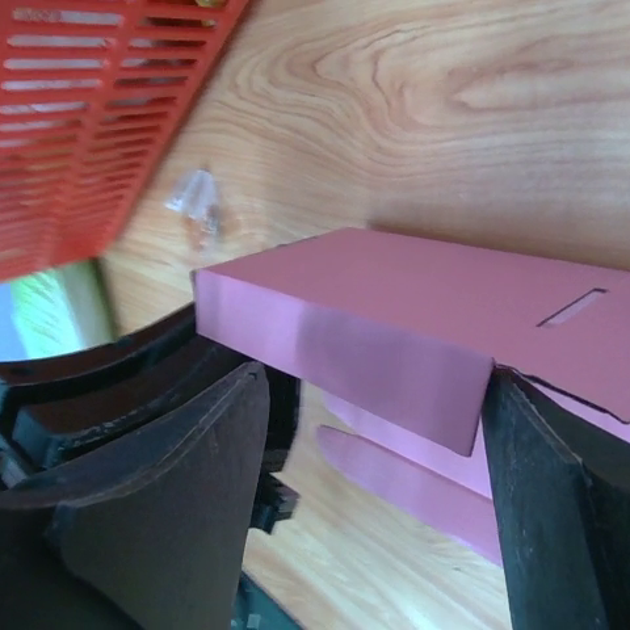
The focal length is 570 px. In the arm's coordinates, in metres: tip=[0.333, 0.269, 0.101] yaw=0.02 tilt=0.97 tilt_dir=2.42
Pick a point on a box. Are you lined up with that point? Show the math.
Box: at (452, 315)
Going straight down, the gripper lands at: (356, 377)
Offset right in the image ≈ 0.014 m
Offset up in the image ≈ 0.016 m
Image right, in the arm's axes = (cos(yaw), sin(yaw)) = (cos(0.02), sin(0.02)) = (1.000, 0.020)
Image up, in the arm's axes = (-sin(yaw), cos(yaw)) = (-0.020, 1.000)
Move = offset right × image right + offset up × image up = 0.014 × (1.000, 0.020) + 0.016 × (-0.020, 1.000) = (0.014, 0.016) m
New position = tip + move = (0.333, 0.269) + (0.014, 0.016) = (0.347, 0.285) m
Length of the move = √(0.014² + 0.016²) = 0.021 m
Lined up (within 0.02 m)? 0.021 ≥ 0.02, so no
